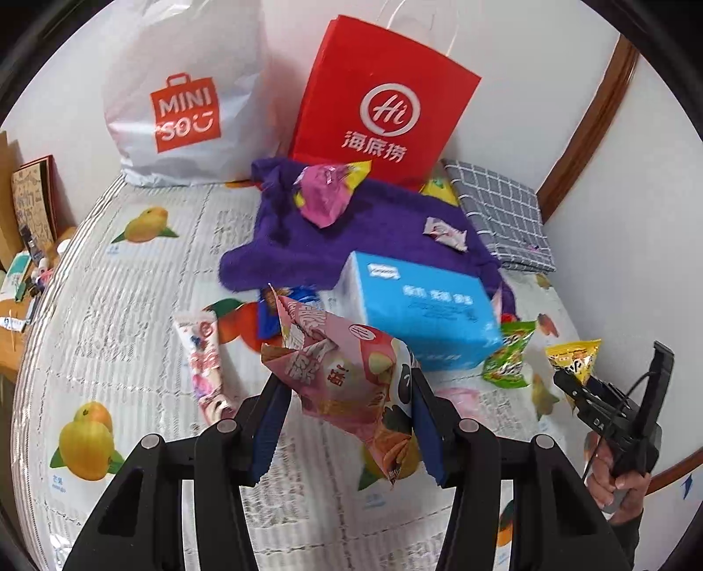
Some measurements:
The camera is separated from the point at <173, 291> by 0.211 m.
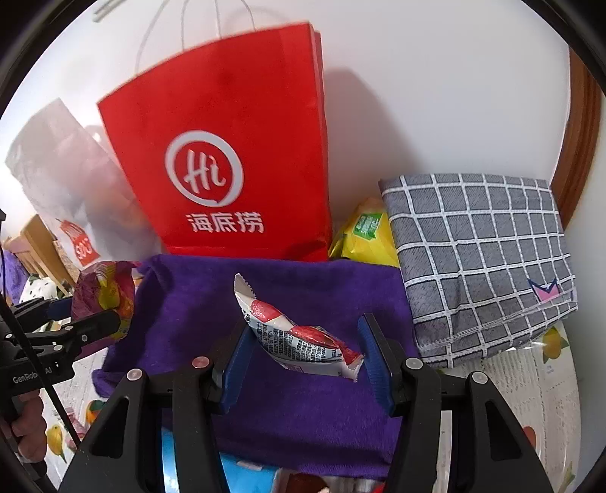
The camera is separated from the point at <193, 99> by 0.140 m.
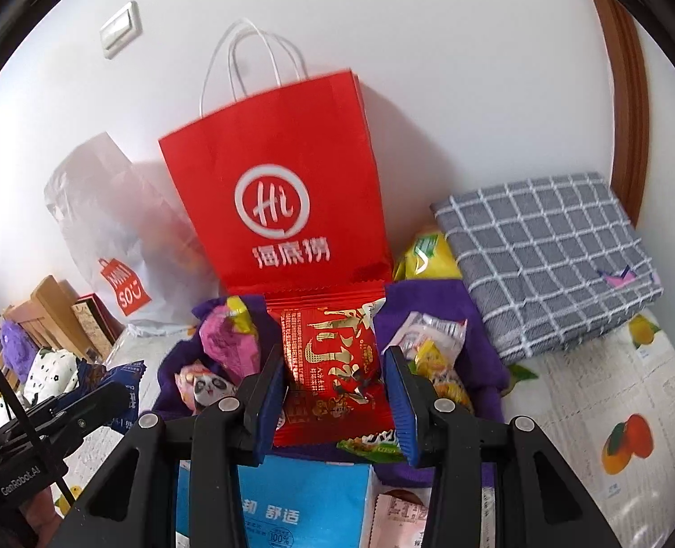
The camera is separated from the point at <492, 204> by 0.318 m.
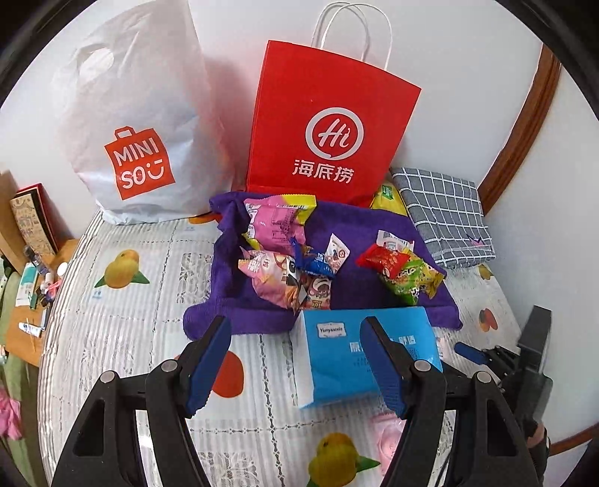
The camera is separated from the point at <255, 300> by 0.263 m.
